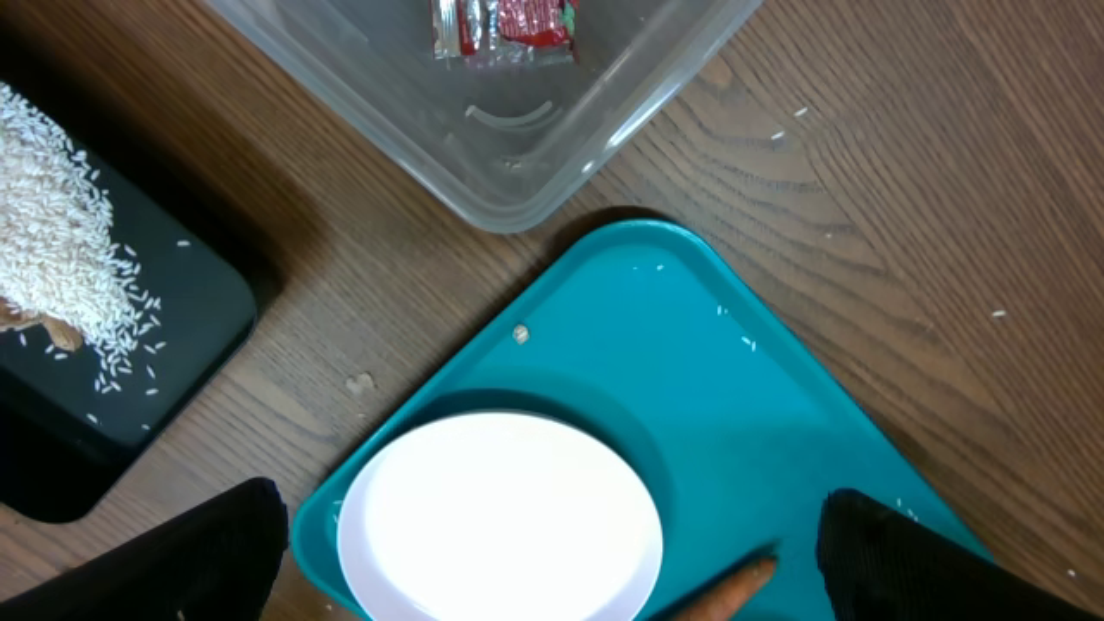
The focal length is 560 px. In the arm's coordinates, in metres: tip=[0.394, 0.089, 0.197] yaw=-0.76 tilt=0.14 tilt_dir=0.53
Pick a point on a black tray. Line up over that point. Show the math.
Black tray: pixel (66, 451)
Going straight down, the gripper lands at: (536, 254)
Gap right in the picture ~ -0.267 m
Gap up in the picture ~ -0.116 m
Picture right, in the arm's axes = (cos(yaw), sin(yaw)) = (cos(-0.76), sin(-0.76)) = (0.725, -0.689)
Picture up, in the arm's axes = (-sin(yaw), cos(yaw)) = (0.689, 0.725)
Move = gap right * picture right + gap up * picture up = -0.267 * (0.725, -0.689) + (-0.116) * (0.689, 0.725) = (-0.273, 0.100) m
New position = tip + move = (0.394, 0.089) + (-0.273, 0.100) = (0.121, 0.189) m
Distance to move = sqrt((-0.273)**2 + 0.100**2) = 0.291 m
Lined up to begin with (within 0.02 m)? 0.291 >= 0.02, so no
